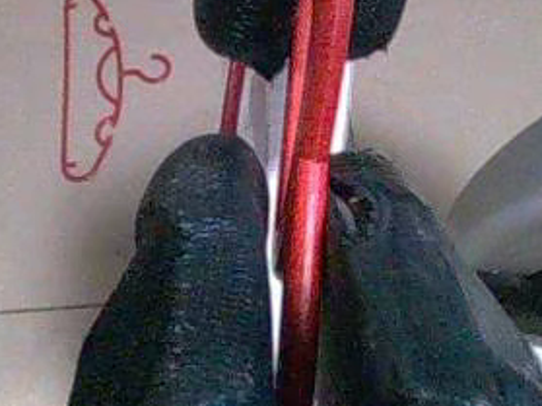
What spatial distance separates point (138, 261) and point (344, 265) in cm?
1.9

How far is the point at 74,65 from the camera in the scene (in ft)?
3.619

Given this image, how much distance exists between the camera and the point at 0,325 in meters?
0.934

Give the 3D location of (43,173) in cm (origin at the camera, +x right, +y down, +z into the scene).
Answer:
(-29.8, -3.8, 102.4)

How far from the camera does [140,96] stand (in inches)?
42.76

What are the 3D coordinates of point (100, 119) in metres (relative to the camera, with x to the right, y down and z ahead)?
(-0.234, -0.115, 1.068)

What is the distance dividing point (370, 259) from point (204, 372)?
2.0 cm

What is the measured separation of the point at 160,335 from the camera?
0.212ft

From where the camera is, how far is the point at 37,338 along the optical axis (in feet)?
3.041

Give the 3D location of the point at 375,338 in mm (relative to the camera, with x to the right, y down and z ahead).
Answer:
(8, 11, 67)

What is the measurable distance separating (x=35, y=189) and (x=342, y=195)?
981 mm

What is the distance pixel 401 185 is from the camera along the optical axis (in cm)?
8.6

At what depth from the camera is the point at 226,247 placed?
7.2cm

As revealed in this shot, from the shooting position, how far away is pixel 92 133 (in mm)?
1058

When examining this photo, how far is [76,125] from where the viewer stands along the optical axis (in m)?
1.063
